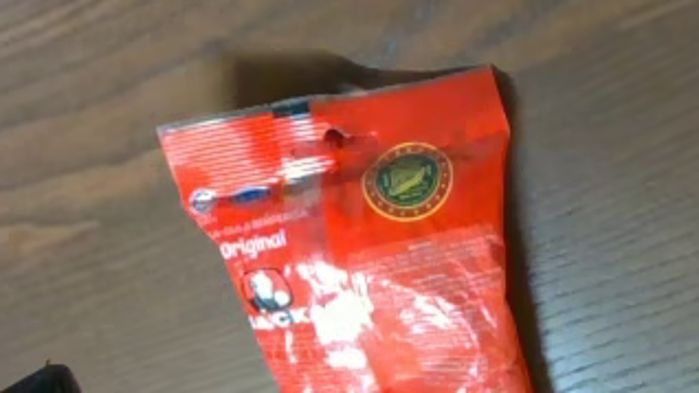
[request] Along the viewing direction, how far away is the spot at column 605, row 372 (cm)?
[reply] Maybe 24.2 centimeters.
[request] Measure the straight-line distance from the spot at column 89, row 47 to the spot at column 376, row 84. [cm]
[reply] ~12.1 centimeters
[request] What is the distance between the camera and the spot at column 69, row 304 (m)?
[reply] It's about 0.313 meters away.
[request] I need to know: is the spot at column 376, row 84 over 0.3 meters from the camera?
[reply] Nope.
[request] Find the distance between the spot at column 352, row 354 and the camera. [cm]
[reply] The spot at column 352, row 354 sits about 23.9 centimeters away.
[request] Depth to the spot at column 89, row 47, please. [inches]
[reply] Close to 11.5 inches.
